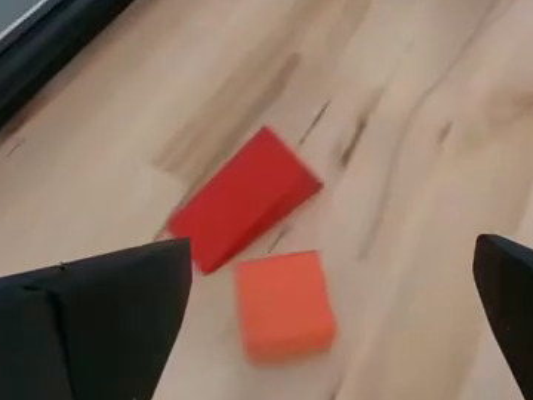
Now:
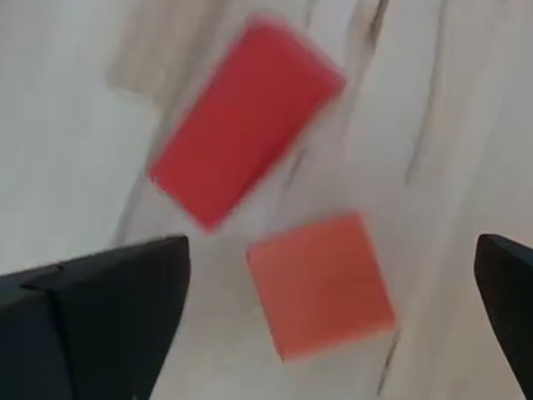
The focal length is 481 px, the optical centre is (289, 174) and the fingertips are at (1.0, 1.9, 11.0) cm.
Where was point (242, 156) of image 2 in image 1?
[241, 217]
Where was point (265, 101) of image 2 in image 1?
[264, 180]
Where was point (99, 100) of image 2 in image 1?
[142, 176]
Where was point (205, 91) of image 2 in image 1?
[222, 171]
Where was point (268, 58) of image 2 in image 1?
[270, 152]
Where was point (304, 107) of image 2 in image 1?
[290, 189]
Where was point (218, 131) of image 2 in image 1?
[227, 197]
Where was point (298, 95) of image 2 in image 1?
[286, 179]
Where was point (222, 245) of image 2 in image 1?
[215, 283]
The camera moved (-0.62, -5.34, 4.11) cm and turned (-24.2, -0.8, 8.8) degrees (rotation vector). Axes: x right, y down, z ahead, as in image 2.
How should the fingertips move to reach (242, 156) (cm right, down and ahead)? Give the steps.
In image 1: (241, 217)
Lens distortion: small
Without the rotation = (241, 217) rotated by (24.2, 0.8, -8.8) degrees = (237, 15)
Disparity in y = 15 - 156 = -141 px
Pixels from centre = 15 - 174 = -159 px
Depth = (focal length * move down - pixels from centre * move ahead) / disparity = (481 * (-5.34) - (-159) * 4.11) / (-141) = (-2568.54 - (-653.49)) / (-141) = -1915.05 / (-141) = 13.6 cm
Right of the camera = (x - centre x) * depth / focal length = (242 - 289) * 13.6 / 481 = -1.3 cm
Down from the camera = (y - centre y) * depth / focal length = (156 - 174) * 13.6 / 481 = -0.5 cm
From the fingertips = (right, down, depth) - fingertips = (-1.3, -0.5, 13.6) - (1.0, 1.9, 11.0) = (-2.3, -2.4, 2.6) cm
Between the fingers? no
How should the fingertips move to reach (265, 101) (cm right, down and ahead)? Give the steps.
In image 1: (264, 180)
Lens distortion: small
Without the rotation = (264, 180) rotated by (24.2, 0.8, -8.8) degrees = (253, -30)
Disparity in y = -30 - 101 = -131 px
Pixels from centre = -30 - 174 = -204 px
Depth = (focal length * move down - pixels from centre * move ahead) / disparity = (481 * (-5.34) - (-204) * 4.11) / (-131) = (-2568.54 - (-838.44)) / (-131) = -1730.1 / (-131) = 13.2 cm
Right of the camera = (x - centre x) * depth / focal length = (265 - 289) * 13.2 / 481 = -0.7 cm
Down from the camera = (y - centre y) * depth / focal length = (101 - 174) * 13.2 / 481 = -2.0 cm
From the fingertips = (right, down, depth) - fingertips = (-0.7, -2.0, 13.2) - (1.0, 1.9, 11.0) = (-1.7, -3.9, 2.2) cm
Between the fingers? no
